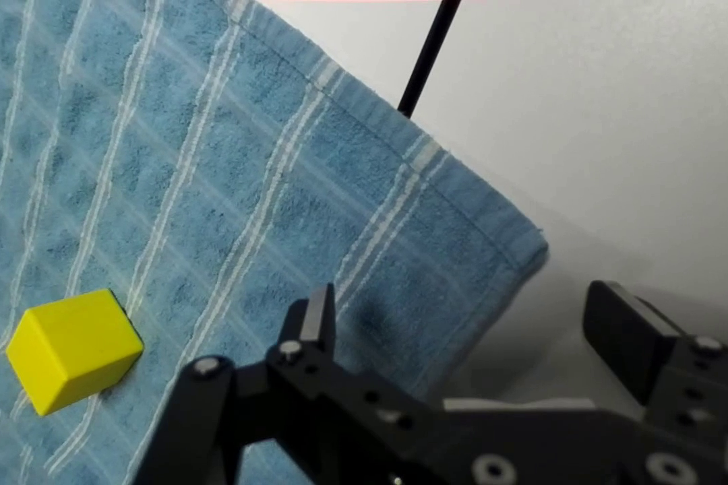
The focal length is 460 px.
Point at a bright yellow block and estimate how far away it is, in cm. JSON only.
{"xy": [73, 351], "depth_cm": 26.4}
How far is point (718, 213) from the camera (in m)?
0.137
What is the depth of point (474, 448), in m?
0.075
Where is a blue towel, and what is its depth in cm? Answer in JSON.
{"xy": [195, 176], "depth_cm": 24.9}
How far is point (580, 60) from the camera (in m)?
0.149
